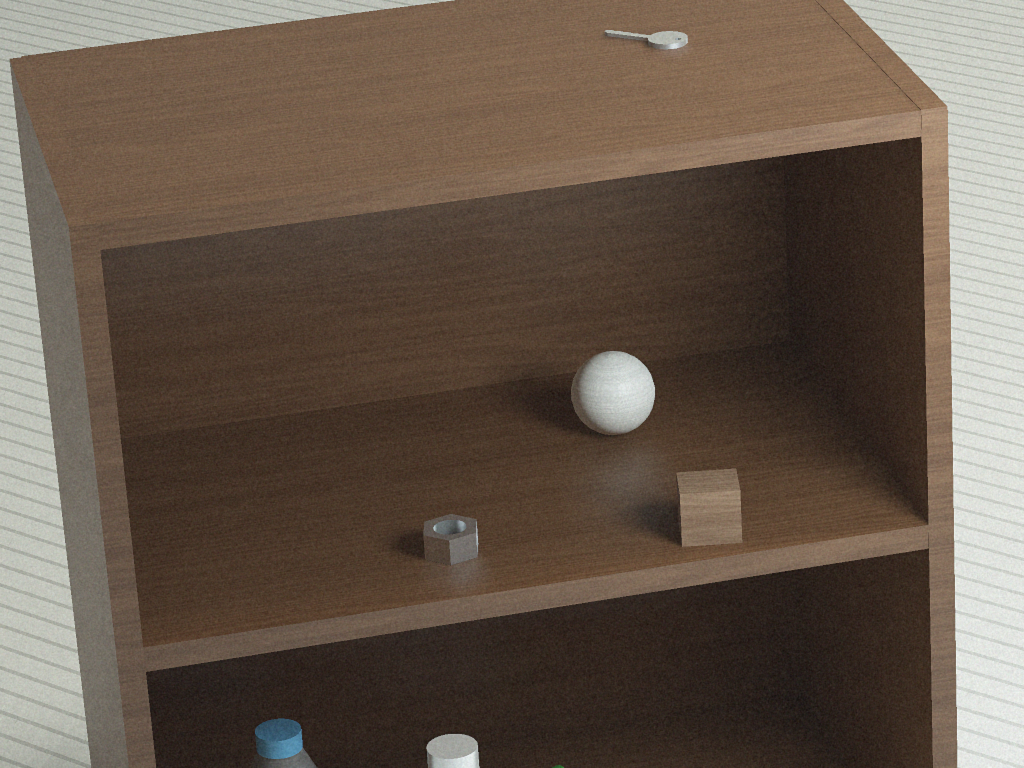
The key at (x=655, y=38) is at a depth of 249 cm.
distance from the block at (x=709, y=507) to the ball at (x=613, y=393) is roughly 16 cm
From the viewpoint of this photo, the spot at pixel (x=437, y=183) is 231 cm away.
The camera depth at the spot at pixel (x=739, y=213) is 269 cm.
The Euclidean distance from the spot at pixel (x=437, y=183) to the key at (x=655, y=38) measures 25 cm.
From the spot at pixel (x=711, y=749) to the nut at (x=450, y=539) it is 40 cm.
Seen from the camera, the block at (x=709, y=507) lies at a depth of 245 cm.
The nut at (x=450, y=539) has a depth from the camera of 245 cm.
